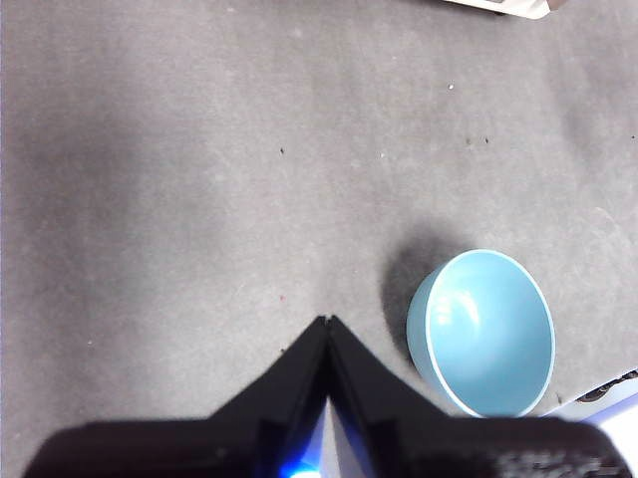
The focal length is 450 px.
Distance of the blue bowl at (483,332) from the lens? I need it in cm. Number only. 37
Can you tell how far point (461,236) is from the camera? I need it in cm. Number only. 40
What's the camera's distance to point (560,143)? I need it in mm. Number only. 482
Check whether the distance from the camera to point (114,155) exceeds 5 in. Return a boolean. true
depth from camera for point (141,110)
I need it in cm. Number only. 30
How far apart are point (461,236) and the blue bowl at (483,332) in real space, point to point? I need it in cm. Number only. 8
